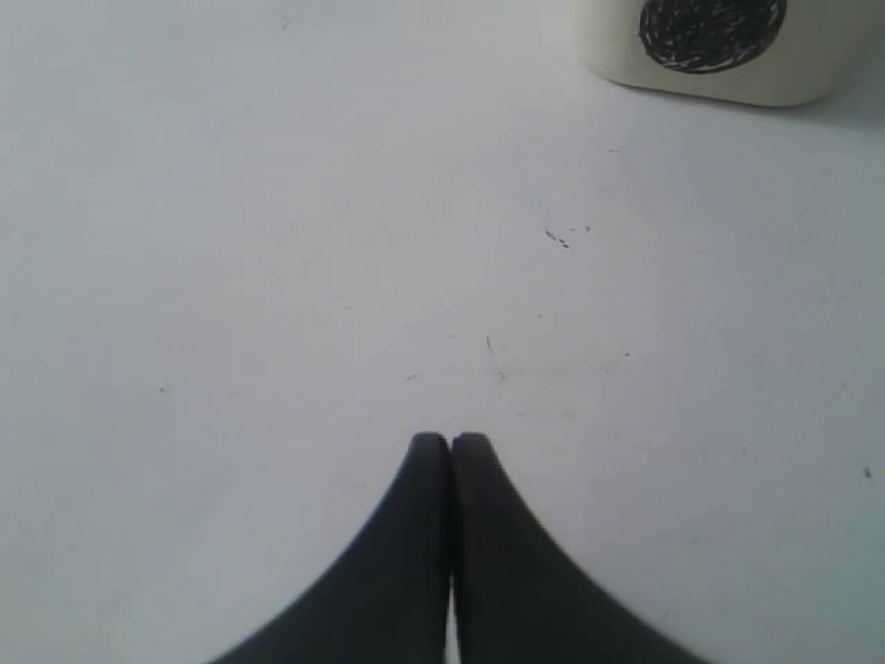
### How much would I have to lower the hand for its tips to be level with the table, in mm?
101 mm

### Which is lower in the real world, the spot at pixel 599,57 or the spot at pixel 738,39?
the spot at pixel 599,57

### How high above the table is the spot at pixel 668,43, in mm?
37 mm

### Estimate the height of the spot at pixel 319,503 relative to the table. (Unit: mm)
0 mm

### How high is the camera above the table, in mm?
210 mm

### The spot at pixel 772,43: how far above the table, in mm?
45 mm

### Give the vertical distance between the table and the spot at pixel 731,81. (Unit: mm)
20 mm

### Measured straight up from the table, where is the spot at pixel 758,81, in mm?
22 mm

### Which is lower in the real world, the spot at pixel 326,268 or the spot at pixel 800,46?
the spot at pixel 326,268

